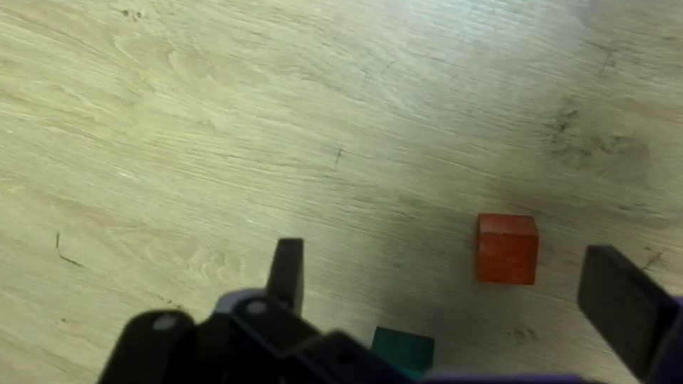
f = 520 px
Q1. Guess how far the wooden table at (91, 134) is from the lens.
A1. 44.6cm

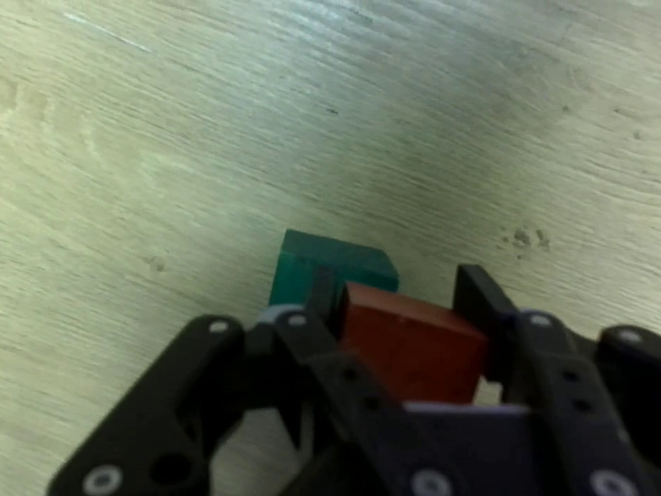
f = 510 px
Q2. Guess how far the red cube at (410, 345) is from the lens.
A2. 14.1cm

